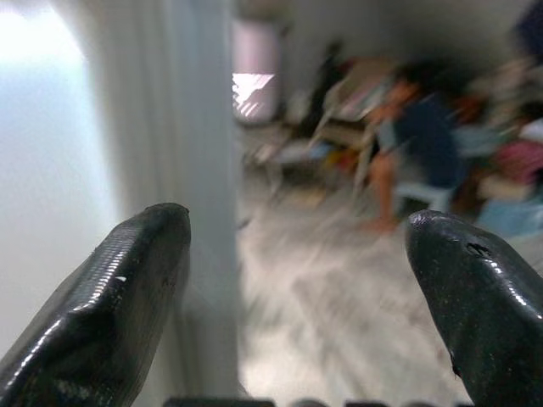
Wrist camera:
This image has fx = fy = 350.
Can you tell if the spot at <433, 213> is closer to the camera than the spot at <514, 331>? no
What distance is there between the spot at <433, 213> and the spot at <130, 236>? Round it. Approximately 3 in.
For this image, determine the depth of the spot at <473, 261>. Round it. Somewhere near 3 in.
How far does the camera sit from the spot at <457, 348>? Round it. It's about 3 in away.
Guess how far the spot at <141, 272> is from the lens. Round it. 3 in or so.
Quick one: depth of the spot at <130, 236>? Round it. 3 in or so.
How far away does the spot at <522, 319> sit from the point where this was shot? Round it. Looks like 2 in.
